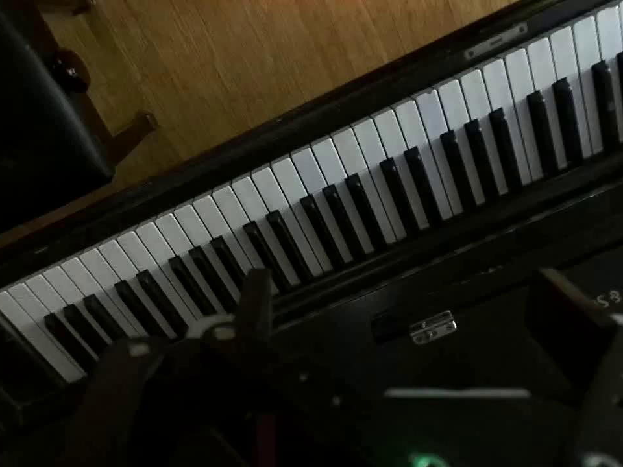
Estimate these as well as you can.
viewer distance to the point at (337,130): 504mm
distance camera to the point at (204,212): 519mm
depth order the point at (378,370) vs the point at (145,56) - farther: the point at (145,56)
